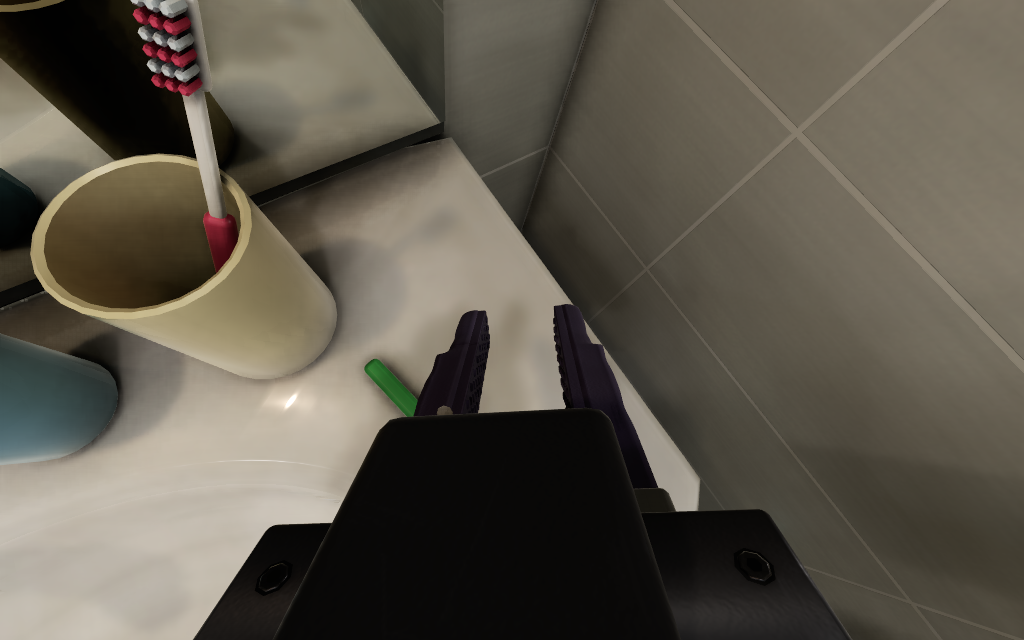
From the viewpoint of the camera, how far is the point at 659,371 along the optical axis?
1.687ft

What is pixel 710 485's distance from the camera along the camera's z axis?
553 mm

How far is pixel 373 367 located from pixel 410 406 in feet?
0.117

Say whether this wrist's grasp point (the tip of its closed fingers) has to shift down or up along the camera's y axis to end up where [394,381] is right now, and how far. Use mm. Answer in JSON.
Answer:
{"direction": "down", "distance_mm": 38}

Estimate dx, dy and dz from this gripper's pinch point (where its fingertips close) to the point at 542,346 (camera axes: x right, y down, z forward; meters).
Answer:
(0.019, 0.018, 0.110)

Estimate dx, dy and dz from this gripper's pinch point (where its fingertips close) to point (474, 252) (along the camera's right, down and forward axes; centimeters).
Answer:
(-3.4, -5.5, 12.6)

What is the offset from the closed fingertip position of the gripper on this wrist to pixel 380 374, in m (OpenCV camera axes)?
(-0.090, 0.034, 0.077)

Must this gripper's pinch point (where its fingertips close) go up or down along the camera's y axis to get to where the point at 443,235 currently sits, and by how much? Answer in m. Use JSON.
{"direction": "up", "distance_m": 0.069}

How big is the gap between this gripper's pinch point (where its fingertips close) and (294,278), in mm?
121

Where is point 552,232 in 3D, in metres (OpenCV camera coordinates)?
(0.061, -0.132, 0.566)

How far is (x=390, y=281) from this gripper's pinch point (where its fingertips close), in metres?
0.146

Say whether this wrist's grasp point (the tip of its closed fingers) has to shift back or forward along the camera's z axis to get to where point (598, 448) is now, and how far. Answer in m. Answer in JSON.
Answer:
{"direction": "back", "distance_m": 0.126}

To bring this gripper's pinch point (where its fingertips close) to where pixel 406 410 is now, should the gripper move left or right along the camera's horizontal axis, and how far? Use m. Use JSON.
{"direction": "left", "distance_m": 0.072}

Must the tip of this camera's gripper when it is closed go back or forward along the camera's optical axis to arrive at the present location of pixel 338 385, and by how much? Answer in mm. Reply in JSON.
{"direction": "forward", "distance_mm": 79}

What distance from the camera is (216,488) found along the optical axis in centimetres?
23.5

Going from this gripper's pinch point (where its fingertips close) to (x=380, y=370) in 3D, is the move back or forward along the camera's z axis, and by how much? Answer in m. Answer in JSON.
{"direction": "forward", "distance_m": 0.078}

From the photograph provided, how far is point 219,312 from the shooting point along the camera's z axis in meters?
0.155

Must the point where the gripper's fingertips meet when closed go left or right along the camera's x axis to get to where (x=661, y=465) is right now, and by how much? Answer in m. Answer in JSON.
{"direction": "right", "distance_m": 0.101}
